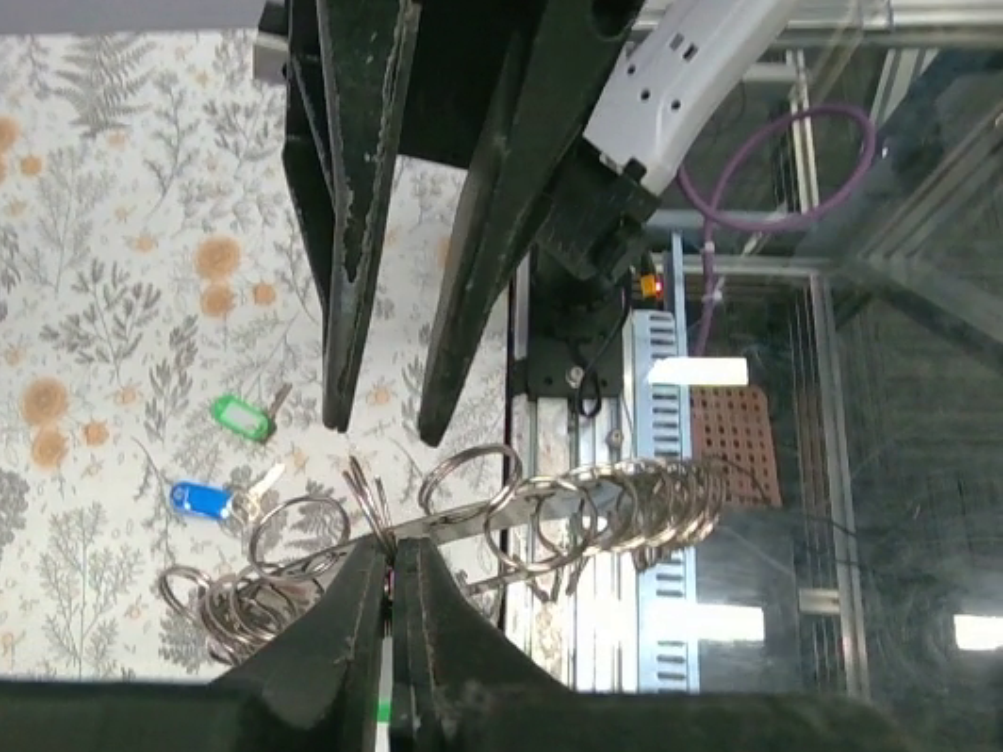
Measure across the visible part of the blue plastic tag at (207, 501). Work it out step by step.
Actual size: about 4.4 cm
Endpoints: (171, 495), (229, 505)
Apparent size = sqrt((229 - 171)^2 + (505 - 495)^2) = 59 px
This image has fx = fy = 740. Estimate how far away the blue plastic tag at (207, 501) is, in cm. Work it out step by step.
Distance = focal length * actual size / apparent size = 740 * 4.4 / 59 = 55.2 cm
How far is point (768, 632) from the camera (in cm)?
48.8
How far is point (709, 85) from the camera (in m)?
0.401
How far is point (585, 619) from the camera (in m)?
0.502
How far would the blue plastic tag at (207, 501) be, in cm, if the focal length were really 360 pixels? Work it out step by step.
Distance = focal length * actual size / apparent size = 360 * 4.4 / 59 = 26.8 cm
